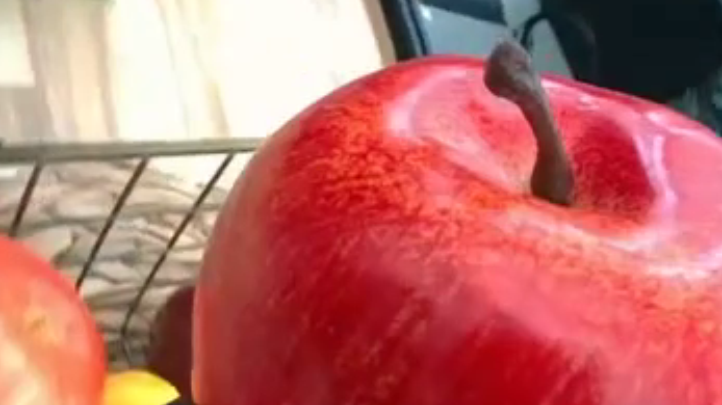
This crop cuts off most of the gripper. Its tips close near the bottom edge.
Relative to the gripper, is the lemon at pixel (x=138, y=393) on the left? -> Yes
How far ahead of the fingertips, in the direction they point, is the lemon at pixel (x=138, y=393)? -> 99 mm in the pointing direction.
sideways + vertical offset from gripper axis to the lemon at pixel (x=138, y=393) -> Go 106 mm to the left and 56 mm down.
